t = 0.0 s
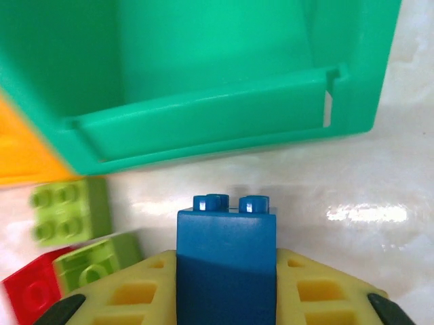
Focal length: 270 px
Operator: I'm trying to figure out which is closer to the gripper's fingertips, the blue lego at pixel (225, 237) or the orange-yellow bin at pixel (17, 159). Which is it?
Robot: The blue lego.
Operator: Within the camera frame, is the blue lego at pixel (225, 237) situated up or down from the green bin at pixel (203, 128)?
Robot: Down.
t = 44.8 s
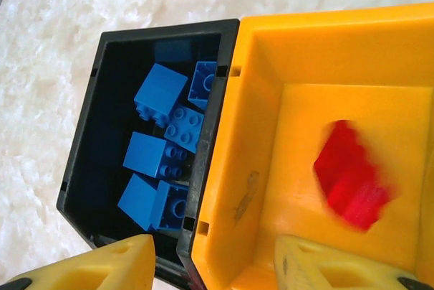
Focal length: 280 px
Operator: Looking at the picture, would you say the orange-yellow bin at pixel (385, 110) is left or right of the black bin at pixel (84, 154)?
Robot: Right.
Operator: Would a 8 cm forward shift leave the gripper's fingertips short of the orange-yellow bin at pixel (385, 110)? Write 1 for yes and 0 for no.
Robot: 1
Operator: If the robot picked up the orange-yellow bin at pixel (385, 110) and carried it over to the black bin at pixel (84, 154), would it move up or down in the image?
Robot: Down.
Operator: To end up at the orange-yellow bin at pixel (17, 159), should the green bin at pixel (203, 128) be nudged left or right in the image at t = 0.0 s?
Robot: Left.
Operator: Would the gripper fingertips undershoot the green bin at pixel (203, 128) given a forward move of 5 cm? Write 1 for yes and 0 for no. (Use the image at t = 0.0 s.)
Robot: 0
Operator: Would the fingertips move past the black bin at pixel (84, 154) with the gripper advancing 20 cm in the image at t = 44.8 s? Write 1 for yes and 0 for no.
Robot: 1
